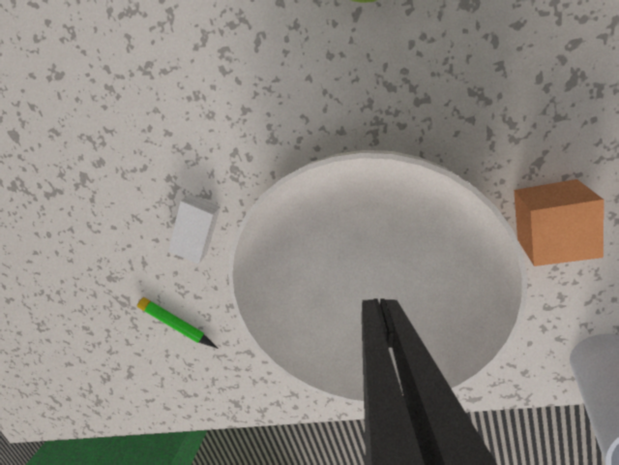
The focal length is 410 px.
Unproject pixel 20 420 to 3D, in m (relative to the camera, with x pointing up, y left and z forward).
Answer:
(-0.244, 0.375, 0.534)

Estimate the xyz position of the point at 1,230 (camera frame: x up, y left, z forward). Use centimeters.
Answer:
(0.2, 30.2, 40.3)

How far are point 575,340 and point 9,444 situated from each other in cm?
229.9

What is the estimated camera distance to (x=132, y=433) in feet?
1.649

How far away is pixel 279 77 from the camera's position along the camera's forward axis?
29.5 centimetres

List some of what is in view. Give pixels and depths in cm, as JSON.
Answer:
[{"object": "marker", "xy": [174, 322], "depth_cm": 40.0}, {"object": "bowl", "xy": [370, 254], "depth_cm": 33.7}, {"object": "block", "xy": [193, 228], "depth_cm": 34.2}, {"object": "cube", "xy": [559, 223], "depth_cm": 26.2}]

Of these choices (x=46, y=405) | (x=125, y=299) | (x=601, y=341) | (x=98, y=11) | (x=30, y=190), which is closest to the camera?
(x=98, y=11)

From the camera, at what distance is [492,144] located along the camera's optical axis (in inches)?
11.36

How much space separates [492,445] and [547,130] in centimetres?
134.2

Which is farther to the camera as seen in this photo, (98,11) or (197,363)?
(197,363)

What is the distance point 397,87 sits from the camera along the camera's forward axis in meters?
0.284

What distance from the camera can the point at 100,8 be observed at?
298 millimetres

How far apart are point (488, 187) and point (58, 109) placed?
0.346 metres

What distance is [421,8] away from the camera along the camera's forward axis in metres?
0.262

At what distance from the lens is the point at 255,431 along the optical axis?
1487 mm

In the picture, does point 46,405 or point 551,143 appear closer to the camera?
point 551,143

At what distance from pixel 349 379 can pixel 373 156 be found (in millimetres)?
183

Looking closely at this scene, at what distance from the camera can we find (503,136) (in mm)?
285
